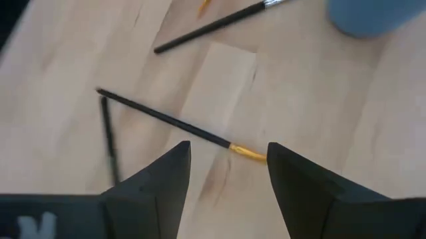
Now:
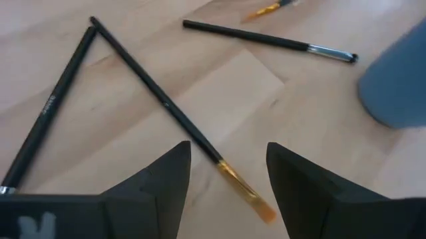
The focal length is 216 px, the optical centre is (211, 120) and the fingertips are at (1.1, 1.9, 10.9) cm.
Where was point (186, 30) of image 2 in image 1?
[159, 55]
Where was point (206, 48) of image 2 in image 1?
[181, 60]
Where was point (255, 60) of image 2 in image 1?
[223, 46]
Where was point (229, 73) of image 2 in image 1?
[208, 71]
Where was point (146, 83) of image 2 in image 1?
[155, 116]
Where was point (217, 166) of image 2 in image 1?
[231, 149]
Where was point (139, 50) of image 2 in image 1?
[138, 93]
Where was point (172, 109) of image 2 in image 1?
[181, 125]
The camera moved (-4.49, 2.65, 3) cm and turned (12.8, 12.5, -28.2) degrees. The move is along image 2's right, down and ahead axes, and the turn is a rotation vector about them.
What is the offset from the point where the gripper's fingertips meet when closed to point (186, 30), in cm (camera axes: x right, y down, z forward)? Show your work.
Match in image 1: (159, 55)
Lens distortion: small
Without the rotation = (159, 55) rotated by (-12.8, -12.5, 28.2) degrees = (139, 73)
Parallax in x = 139 - 186 = -47 px
Pixels from centre = 139 - 211 = -72 px
Depth = (focal length * move right - pixels from centre * move ahead) / parallax = (216 * (-4.49) - (-72) * 3) / (-47) = (-969.84 - (-216)) / (-47) = -753.84 / (-47) = 16.0 cm
Right of the camera = (x - centre x) * depth / focal length = (186 - 211) * 16.0 / 216 = -1.9 cm
Down from the camera = (y - centre y) * depth / focal length = (30 - 120) * 16.0 / 216 = -6.7 cm
From the fingertips = (right, down, depth) - fingertips = (-1.9, -6.7, 16.0) - (1.1, 1.9, 10.9) = (-3.0, -8.6, 5.1) cm
Between the fingers? no
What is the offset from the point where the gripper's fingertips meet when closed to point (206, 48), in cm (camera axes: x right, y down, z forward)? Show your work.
Match in image 1: (181, 60)
Lens distortion: small
Without the rotation = (181, 60) rotated by (-12.8, -12.5, 28.2) degrees = (156, 88)
Parallax in x = 156 - 206 = -50 px
Pixels from centre = 156 - 211 = -55 px
Depth = (focal length * move right - pixels from centre * move ahead) / parallax = (216 * (-4.49) - (-55) * 3) / (-50) = (-969.84 - (-165)) / (-50) = -804.84 / (-50) = 16.1 cm
Right of the camera = (x - centre x) * depth / focal length = (206 - 211) * 16.1 / 216 = -0.4 cm
Down from the camera = (y - centre y) * depth / focal length = (48 - 120) * 16.1 / 216 = -5.4 cm
From the fingertips = (right, down, depth) - fingertips = (-0.4, -5.4, 16.1) - (1.1, 1.9, 10.9) = (-1.5, -7.3, 5.2) cm
Between the fingers? no
